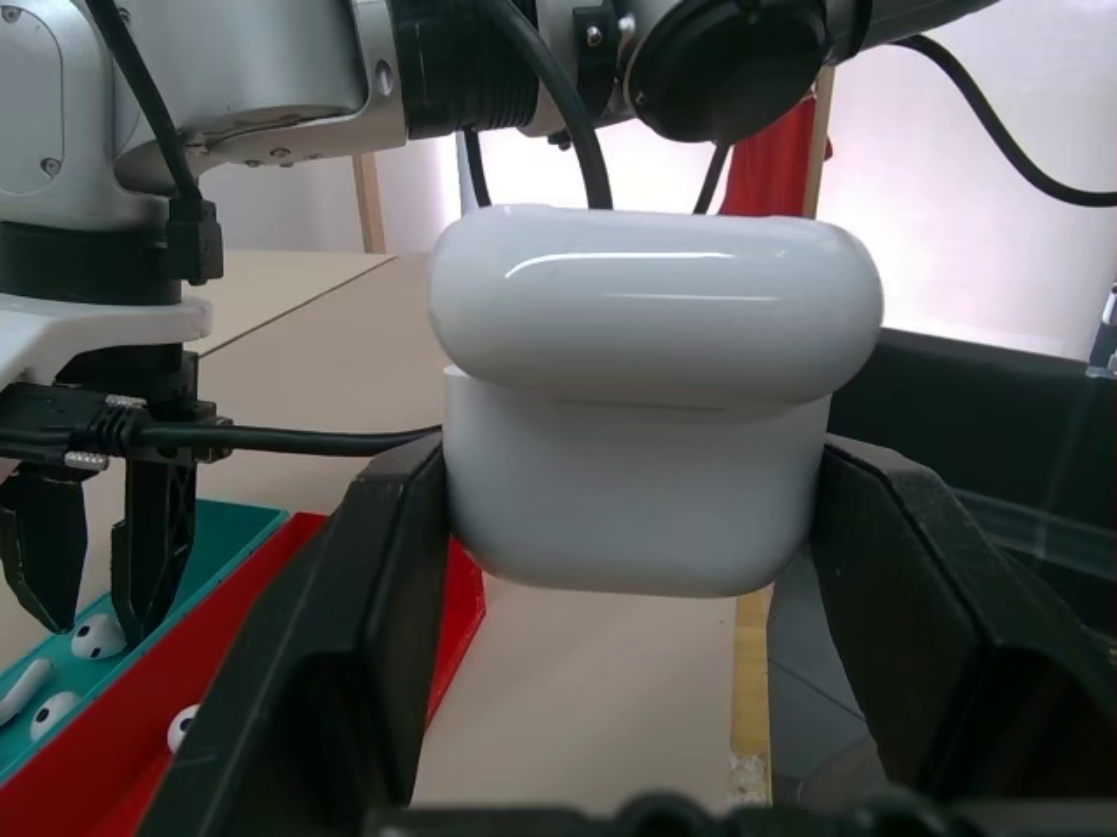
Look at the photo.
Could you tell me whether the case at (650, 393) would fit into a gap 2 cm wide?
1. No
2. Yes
1. No
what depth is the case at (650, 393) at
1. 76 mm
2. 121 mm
1. 76 mm
